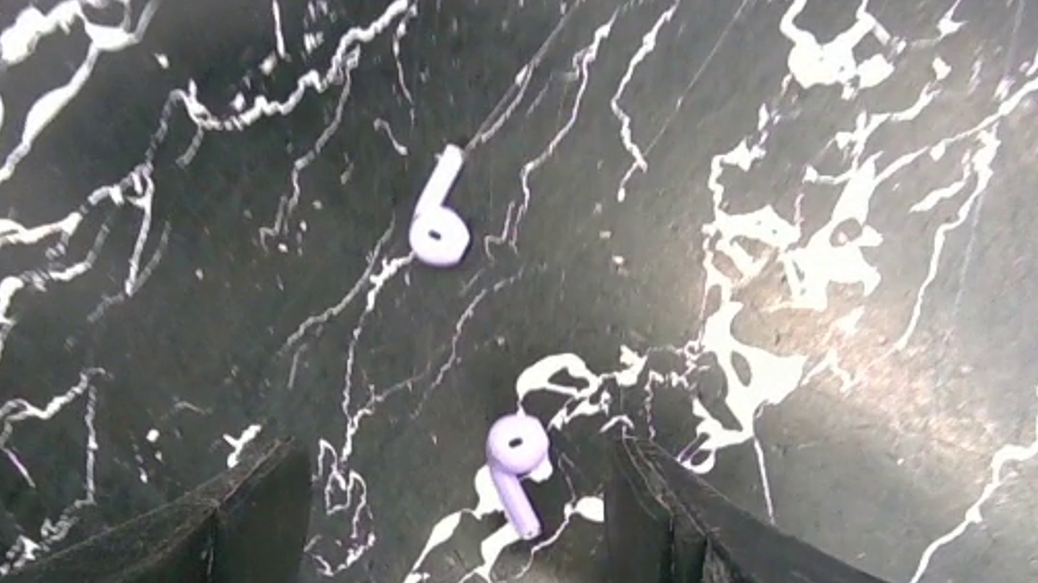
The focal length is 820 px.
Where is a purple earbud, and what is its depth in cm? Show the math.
Pixel: (520, 441)
Endpoints: (517, 414), (517, 532)
Size in the image = 532 - 414 = 118 px
Physical size ≈ 3.2 cm
Depth = focal length · physical size / size in the image = 820 · 3.2 / 118 = 22.2 cm
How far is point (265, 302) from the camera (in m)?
0.246
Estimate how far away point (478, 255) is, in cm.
22.9
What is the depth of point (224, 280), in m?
0.249
